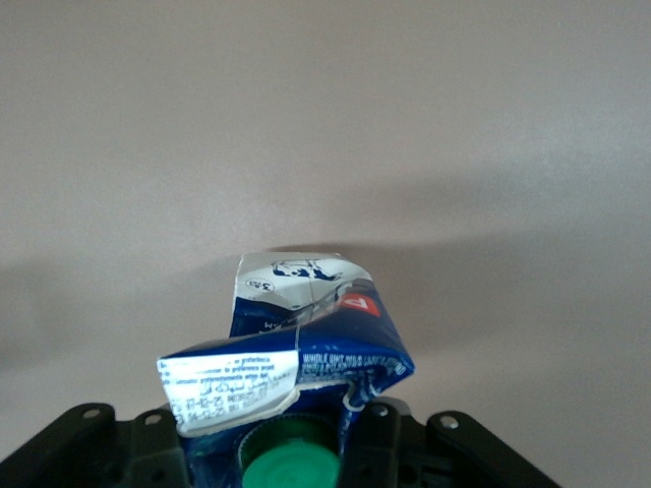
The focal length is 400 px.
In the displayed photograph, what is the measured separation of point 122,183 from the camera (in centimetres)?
32.0

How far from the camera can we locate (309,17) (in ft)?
0.997

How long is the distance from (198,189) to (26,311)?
0.601 feet

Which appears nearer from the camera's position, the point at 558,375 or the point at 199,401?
the point at 199,401

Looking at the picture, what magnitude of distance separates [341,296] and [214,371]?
0.081 metres

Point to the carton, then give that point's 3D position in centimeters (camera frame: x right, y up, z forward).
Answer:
[304, 350], at (-0.7, -2.9, 11.1)

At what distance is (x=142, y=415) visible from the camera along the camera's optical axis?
0.366ft

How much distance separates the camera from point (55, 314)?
33.3 cm

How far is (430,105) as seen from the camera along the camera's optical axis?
30.9 centimetres

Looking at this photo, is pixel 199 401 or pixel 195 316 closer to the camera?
pixel 199 401

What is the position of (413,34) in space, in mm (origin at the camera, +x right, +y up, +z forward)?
(66, 166, 304)

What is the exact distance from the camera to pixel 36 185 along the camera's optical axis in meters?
0.321

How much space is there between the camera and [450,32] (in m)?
0.303

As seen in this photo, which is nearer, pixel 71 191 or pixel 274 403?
pixel 274 403

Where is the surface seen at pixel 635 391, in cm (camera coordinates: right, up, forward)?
(25.9, -12.1, 33.1)

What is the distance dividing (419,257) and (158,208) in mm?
217

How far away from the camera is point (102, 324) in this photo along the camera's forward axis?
333mm

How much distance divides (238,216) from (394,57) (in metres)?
0.175
